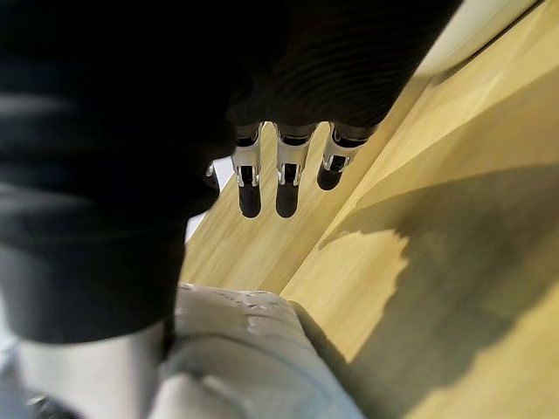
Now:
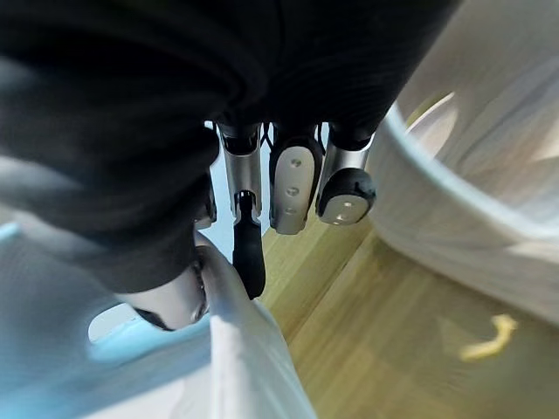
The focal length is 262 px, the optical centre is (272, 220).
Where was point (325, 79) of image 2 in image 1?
on the gripper
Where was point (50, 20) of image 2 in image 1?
on the gripper
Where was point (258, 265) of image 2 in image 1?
on the gripper
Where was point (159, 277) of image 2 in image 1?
on the gripper
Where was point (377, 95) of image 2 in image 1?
on the gripper
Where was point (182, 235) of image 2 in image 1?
on the gripper
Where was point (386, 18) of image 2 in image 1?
on the gripper
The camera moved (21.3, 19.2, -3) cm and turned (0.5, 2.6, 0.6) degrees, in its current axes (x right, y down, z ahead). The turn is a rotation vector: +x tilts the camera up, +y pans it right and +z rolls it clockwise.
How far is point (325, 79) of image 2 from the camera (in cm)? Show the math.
Same point in image 1: it moves with the camera, so can't triangulate
Depth ≈ 5.8 cm
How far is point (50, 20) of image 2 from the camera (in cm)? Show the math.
Same point in image 1: it moves with the camera, so can't triangulate
Depth ≈ 3.0 cm
